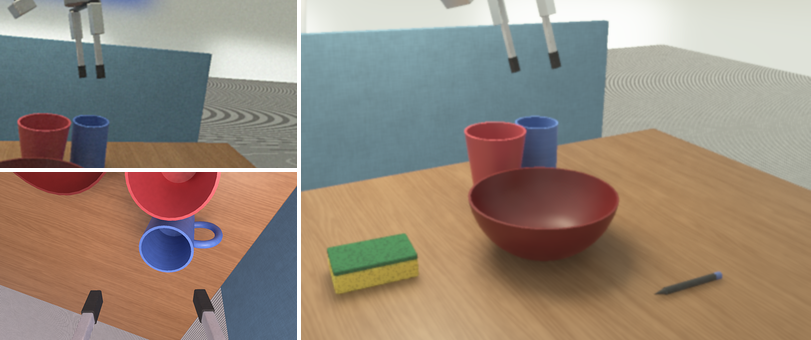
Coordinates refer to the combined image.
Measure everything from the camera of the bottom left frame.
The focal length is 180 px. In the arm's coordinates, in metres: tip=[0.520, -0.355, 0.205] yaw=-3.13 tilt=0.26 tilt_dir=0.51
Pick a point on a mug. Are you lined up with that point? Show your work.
Mug: pixel (173, 243)
Spot straight below the gripper: (172, 215)
Gap right in the image ≈ 0.008 m
Gap up in the image ≈ -0.038 m
Image right, in the arm's axes = (cos(yaw), sin(yaw)) = (cos(-3.13), sin(-3.13)) = (-1.000, -0.012)
Image up, in the arm's axes = (-sin(yaw), cos(yaw)) = (0.012, -1.000)
Move = gap right × image right + gap up × image up = 0.008 × (-1.000, -0.012) + (-0.038) × (0.012, -1.000) = (-0.008, 0.038) m
Goal = tip + move = (0.520, -0.355) + (-0.008, 0.038) = (0.512, -0.317) m
Distance to move = √((-0.008)² + 0.038²) = 0.039 m
Lined up (within 0.02 m)? 0.039 ≥ 0.02, so no
